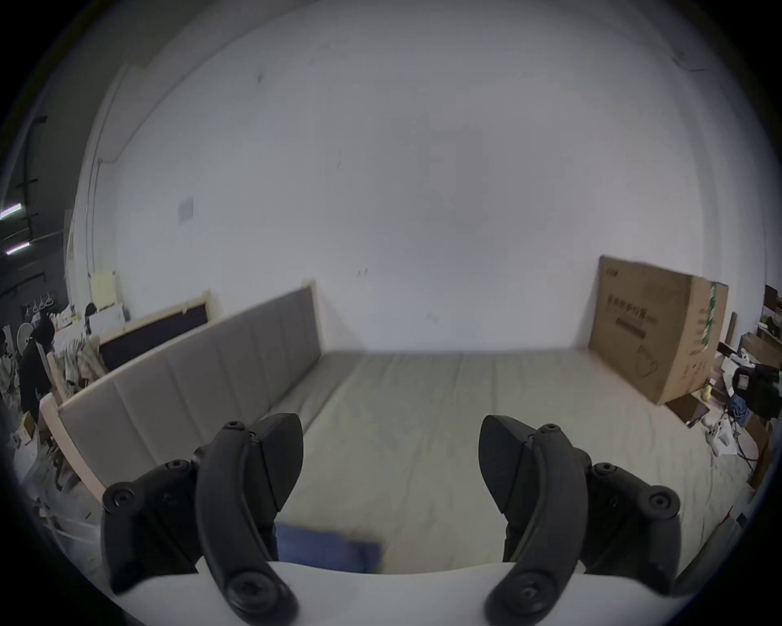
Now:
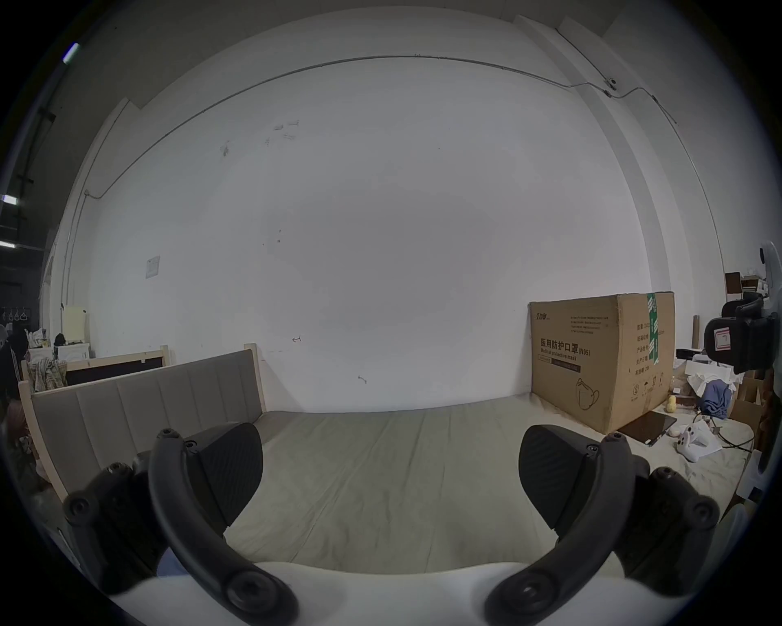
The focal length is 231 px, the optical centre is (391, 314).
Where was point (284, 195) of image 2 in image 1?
[340, 117]
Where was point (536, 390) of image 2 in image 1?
[596, 347]
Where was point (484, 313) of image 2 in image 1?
[559, 260]
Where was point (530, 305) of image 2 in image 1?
[602, 258]
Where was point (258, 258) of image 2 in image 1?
[313, 187]
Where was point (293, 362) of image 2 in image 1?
[357, 298]
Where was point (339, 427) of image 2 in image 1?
[410, 369]
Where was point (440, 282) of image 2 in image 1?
[519, 221]
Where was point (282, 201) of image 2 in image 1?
[338, 124]
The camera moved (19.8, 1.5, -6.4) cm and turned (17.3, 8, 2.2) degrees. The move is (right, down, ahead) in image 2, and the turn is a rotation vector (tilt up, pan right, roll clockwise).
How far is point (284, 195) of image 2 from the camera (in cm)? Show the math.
Match in image 1: (340, 117)
Lens distortion: too large to triangulate
Estimated depth ~ 114.6 cm
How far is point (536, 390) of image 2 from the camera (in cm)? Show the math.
Match in image 1: (596, 347)
Lens distortion: too large to triangulate
Estimated depth ~ 105.3 cm
